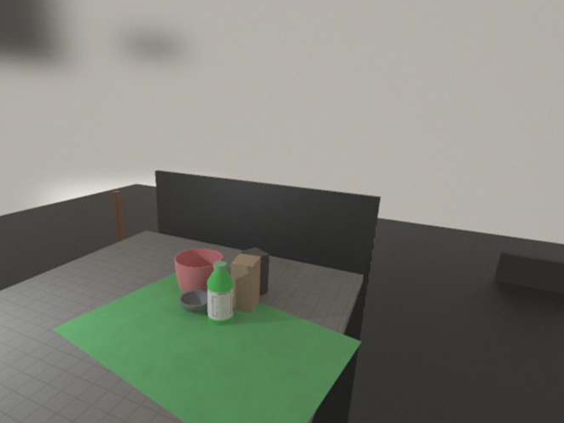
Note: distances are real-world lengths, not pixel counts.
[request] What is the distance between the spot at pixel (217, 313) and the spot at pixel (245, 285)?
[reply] About 0.099 metres
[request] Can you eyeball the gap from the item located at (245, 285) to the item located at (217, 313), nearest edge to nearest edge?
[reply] About 0.020 metres
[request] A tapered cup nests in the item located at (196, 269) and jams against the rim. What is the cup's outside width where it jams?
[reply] About 0.131 metres
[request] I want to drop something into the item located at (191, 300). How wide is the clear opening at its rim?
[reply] About 0.073 metres
